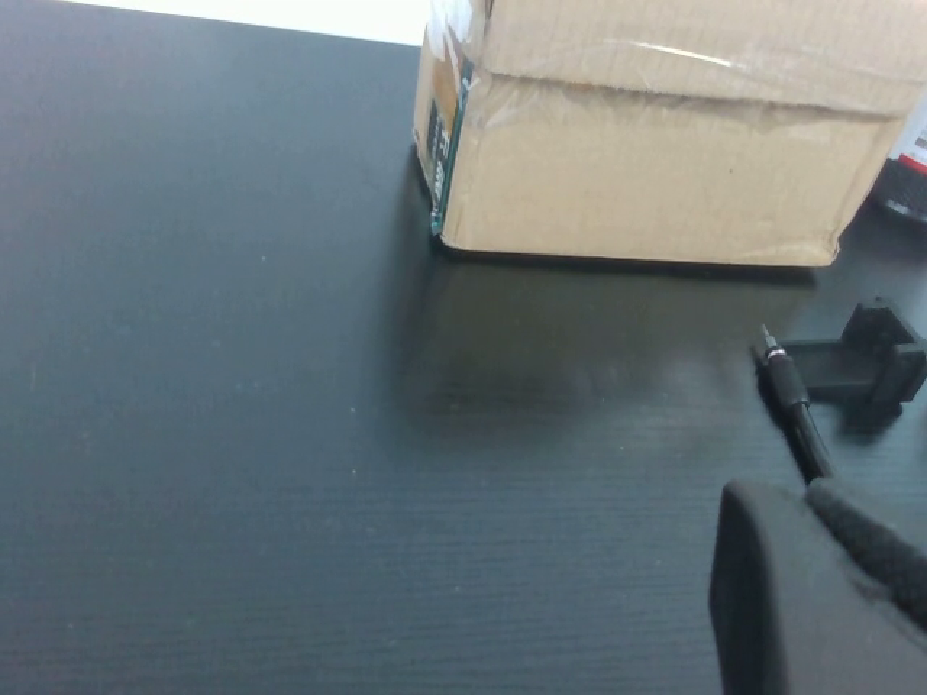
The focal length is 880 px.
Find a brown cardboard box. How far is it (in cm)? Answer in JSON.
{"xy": [652, 161], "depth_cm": 38.3}
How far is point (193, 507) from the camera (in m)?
0.271
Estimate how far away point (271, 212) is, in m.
0.403
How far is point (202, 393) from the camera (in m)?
0.308
